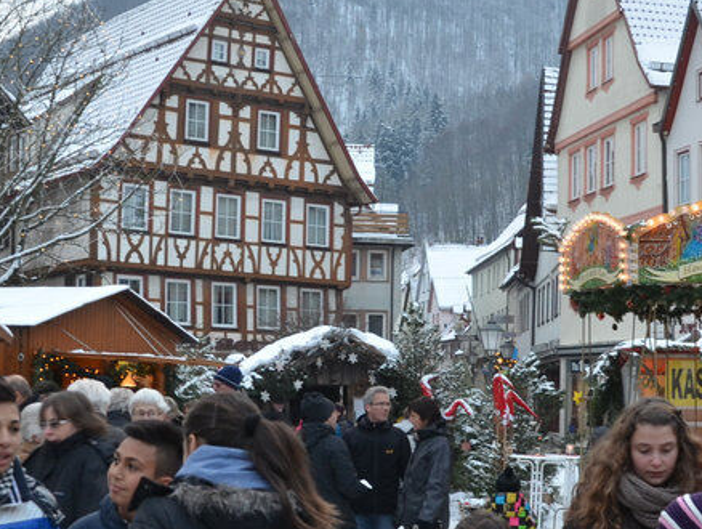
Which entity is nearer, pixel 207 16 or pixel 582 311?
pixel 582 311

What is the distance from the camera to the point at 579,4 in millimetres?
37840

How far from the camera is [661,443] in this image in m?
4.90

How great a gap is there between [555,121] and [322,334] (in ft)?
48.4

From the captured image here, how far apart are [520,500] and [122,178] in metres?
21.1

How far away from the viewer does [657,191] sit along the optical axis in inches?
1312

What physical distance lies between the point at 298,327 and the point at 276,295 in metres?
1.54

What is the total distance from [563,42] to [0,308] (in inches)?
840

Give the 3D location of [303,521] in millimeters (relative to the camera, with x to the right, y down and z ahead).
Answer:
(-119, 647, 3471)

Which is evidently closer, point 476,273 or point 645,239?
point 645,239

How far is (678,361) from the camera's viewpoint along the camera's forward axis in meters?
17.6

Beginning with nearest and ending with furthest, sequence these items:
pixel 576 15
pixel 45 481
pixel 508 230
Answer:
pixel 45 481 → pixel 576 15 → pixel 508 230

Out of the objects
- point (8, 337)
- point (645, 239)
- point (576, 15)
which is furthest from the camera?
point (576, 15)

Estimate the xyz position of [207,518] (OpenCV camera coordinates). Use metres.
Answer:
(-0.35, 0.62, 3.37)

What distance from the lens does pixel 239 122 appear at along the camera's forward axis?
130 ft

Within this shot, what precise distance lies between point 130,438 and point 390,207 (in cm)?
5375

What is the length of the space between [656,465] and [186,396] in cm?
2056

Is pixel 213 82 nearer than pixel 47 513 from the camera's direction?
No

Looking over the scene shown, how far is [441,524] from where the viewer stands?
34.8ft

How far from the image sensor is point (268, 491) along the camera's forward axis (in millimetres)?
3441

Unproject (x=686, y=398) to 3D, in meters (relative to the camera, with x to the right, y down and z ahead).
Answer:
(4.14, 1.65, 17.11)

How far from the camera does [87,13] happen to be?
27.6 metres

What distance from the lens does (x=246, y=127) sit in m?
39.6
